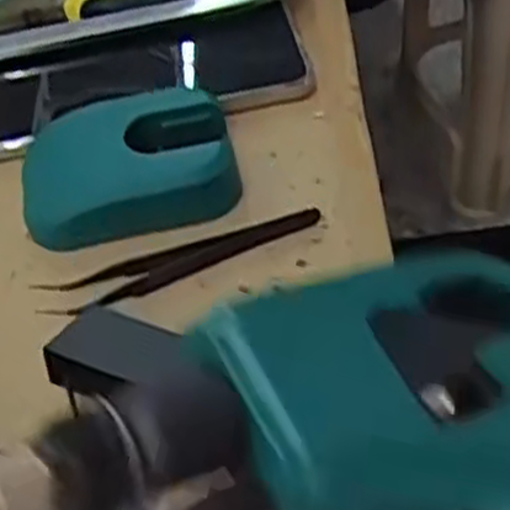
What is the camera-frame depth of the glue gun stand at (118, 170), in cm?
39.3
